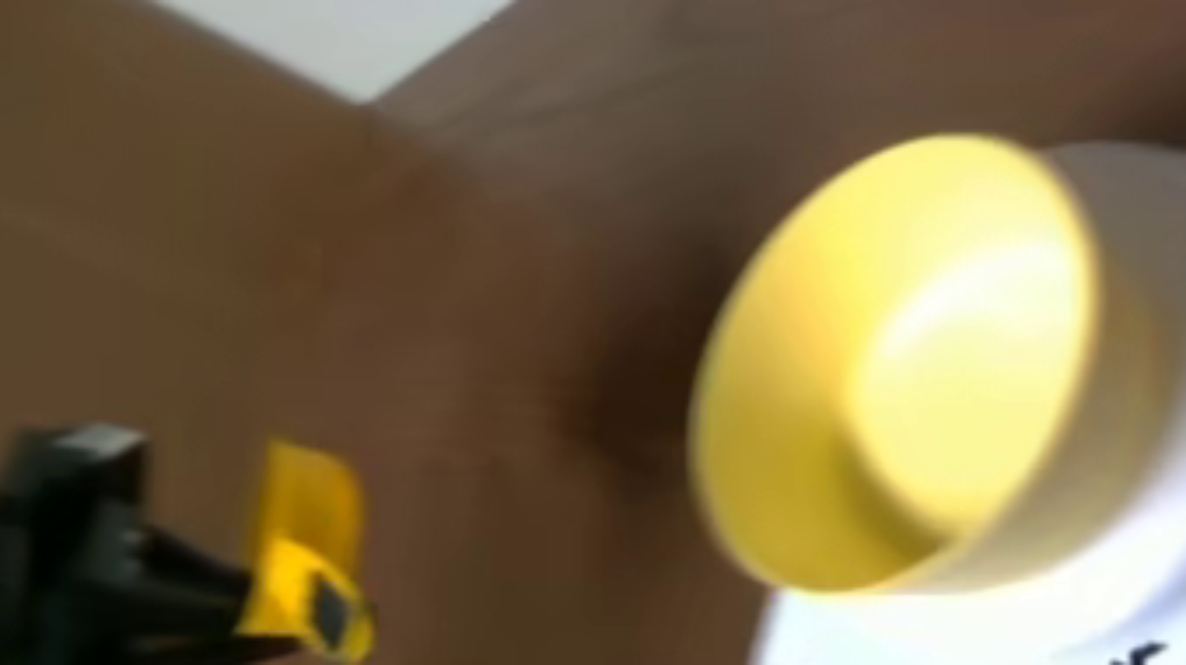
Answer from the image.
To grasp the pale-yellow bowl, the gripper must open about 11.6 cm.
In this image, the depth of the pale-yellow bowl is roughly 31.5 cm.
